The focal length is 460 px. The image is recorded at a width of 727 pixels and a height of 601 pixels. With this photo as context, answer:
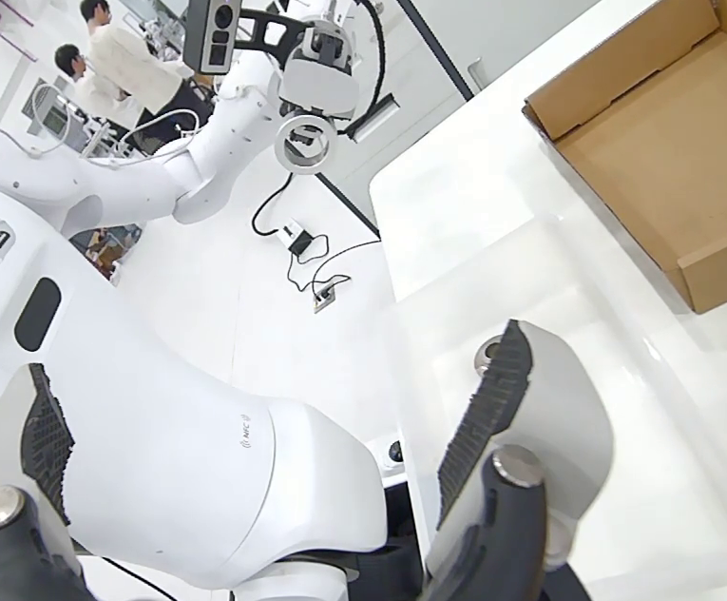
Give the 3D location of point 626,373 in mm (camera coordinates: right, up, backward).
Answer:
(222, -64, -417)

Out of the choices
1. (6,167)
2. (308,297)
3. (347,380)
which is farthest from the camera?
(308,297)

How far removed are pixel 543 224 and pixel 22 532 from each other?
0.451m

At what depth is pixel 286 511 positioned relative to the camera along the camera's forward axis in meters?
0.436

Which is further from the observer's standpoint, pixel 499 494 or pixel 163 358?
pixel 163 358

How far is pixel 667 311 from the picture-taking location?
0.427 metres

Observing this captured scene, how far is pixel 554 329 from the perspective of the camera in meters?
0.480

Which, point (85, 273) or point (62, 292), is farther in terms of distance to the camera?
point (85, 273)

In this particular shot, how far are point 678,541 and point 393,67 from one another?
89.1cm

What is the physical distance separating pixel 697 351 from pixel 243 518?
0.418 meters

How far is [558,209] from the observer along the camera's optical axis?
56.4 cm

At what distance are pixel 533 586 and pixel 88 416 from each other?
1.132 feet

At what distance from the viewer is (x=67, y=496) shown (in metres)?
0.303

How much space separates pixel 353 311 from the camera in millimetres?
1688

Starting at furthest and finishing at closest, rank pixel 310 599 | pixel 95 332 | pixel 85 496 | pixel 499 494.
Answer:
pixel 310 599 → pixel 95 332 → pixel 85 496 → pixel 499 494

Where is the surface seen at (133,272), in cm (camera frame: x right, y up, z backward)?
(-214.7, 25.9, -399.4)

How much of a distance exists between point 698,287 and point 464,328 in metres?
0.214

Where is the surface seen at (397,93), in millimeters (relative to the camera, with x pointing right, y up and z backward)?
(61, 417, -982)

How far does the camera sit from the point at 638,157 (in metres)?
0.532

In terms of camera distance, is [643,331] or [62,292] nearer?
[62,292]

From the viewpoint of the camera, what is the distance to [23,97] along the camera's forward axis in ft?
16.608

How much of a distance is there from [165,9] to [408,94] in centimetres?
499.0

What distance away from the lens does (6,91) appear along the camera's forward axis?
493.2cm
